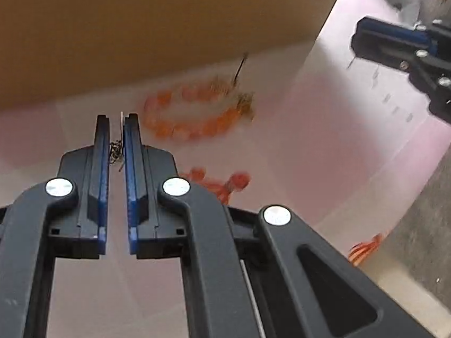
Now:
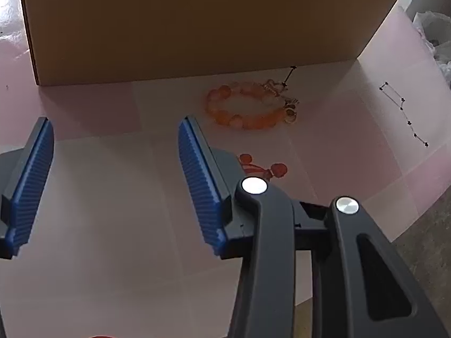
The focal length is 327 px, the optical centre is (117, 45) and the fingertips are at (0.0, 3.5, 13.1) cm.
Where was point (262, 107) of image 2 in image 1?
[212, 109]
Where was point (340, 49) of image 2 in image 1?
[297, 28]
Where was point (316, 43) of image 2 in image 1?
[266, 25]
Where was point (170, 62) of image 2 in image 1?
[92, 74]
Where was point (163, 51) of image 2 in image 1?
[78, 64]
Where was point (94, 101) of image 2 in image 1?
[13, 129]
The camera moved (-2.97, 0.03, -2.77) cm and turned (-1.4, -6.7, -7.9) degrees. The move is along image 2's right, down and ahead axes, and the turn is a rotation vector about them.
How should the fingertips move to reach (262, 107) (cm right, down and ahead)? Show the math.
In image 1: (212, 109)
Lens distortion: too large to triangulate
Depth ≈ 21.9 cm
Right of the camera ≈ 10.6 cm
Down from the camera ≈ 4.6 cm
From the fingertips = (right, down, depth) - fingertips = (10.6, 4.6, 21.9) - (0.0, 3.5, 13.1) = (10.6, 1.1, 8.8) cm
If I closed now, would that point be between the fingertips? no
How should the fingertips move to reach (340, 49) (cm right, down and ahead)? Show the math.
In image 1: (297, 28)
Lens distortion: too large to triangulate
Depth ≈ 24.1 cm
Right of the camera ≈ 19.8 cm
Down from the camera ≈ 0.3 cm
From the fingertips = (right, down, depth) - fingertips = (19.8, 0.3, 24.1) - (0.0, 3.5, 13.1) = (19.8, -3.2, 11.0) cm
If I closed now, would that point be between the fingertips? no
